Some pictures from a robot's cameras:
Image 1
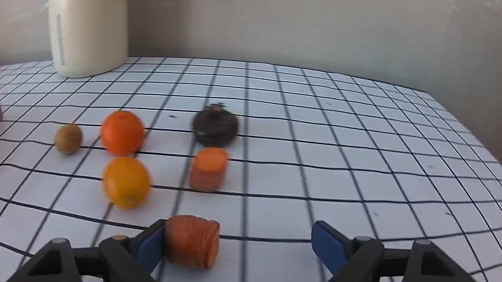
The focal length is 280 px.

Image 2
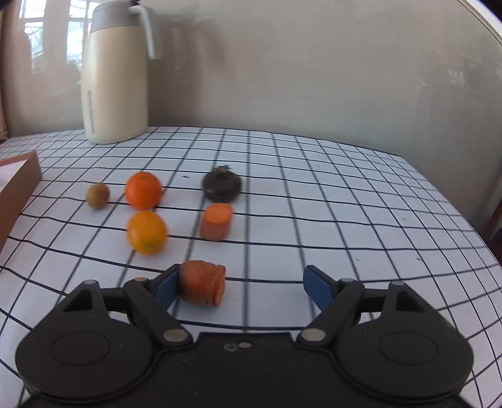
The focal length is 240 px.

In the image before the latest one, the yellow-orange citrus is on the left.
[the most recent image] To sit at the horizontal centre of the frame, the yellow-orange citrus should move right.
